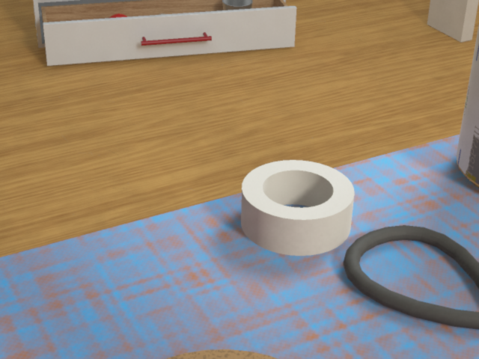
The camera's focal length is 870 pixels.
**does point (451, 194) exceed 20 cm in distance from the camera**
Yes.

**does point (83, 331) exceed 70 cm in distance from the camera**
No.

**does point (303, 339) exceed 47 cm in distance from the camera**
No.

